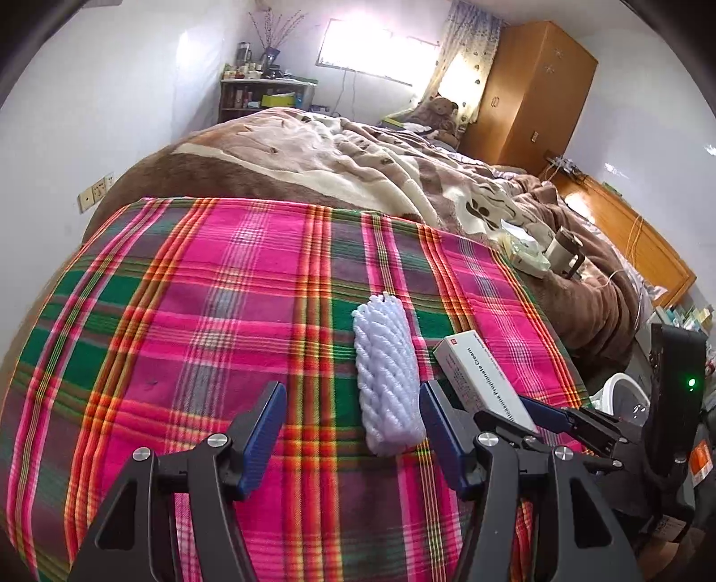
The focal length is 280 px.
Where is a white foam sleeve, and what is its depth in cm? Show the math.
Location: (386, 362)
Edges: (357, 377), (417, 370)
Span in the image = sqrt((417 - 357)**2 + (377 - 370)**2) = 60 px
True span ~ 3.7 cm
Distance = focal length * true span / span in the image = 280 * 3.7 / 60 = 17.3 cm
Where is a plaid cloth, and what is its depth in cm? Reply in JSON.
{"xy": [190, 304], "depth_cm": 18.4}
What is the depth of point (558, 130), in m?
1.291
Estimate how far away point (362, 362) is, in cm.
17.2
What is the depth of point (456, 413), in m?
0.093
